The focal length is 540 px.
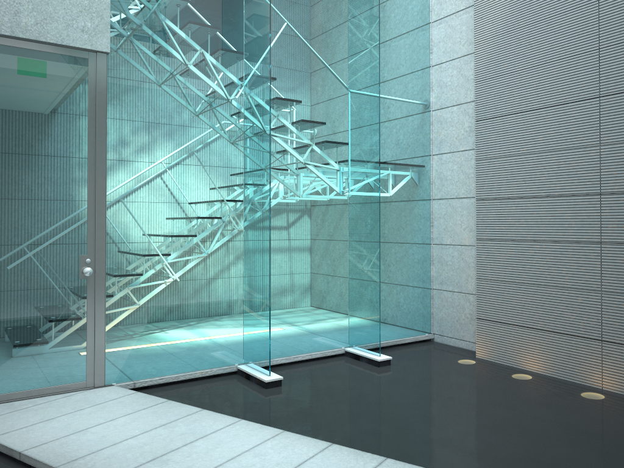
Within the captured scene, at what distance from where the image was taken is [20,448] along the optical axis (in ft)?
7.83

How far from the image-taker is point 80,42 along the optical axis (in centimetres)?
323

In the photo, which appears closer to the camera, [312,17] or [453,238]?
[312,17]

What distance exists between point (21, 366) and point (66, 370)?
0.24 meters

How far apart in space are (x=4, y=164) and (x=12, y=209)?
26 cm

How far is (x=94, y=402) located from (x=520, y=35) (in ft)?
12.2

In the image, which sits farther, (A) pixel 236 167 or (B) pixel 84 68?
(A) pixel 236 167

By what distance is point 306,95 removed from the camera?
4153 mm

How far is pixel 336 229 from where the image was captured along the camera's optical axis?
4295 mm

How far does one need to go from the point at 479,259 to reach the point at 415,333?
0.96 m

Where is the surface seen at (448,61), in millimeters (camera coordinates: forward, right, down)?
(4762, 1201, -1353)

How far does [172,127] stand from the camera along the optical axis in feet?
11.7

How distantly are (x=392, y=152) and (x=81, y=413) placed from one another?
3064mm

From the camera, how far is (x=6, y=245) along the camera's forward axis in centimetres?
303

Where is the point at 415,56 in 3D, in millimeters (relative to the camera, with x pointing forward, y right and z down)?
(4813, 926, -1416)

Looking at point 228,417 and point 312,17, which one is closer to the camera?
point 228,417

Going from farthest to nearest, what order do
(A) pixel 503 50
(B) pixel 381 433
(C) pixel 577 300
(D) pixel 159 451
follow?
(A) pixel 503 50
(C) pixel 577 300
(B) pixel 381 433
(D) pixel 159 451

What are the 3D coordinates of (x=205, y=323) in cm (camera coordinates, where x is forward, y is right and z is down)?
(367, -72, 73)

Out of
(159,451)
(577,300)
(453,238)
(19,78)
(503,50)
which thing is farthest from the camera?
(453,238)

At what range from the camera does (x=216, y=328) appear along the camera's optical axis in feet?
12.2

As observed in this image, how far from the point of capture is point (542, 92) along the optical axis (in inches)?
149

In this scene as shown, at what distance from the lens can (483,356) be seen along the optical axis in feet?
13.8

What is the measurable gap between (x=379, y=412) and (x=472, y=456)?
0.67 meters
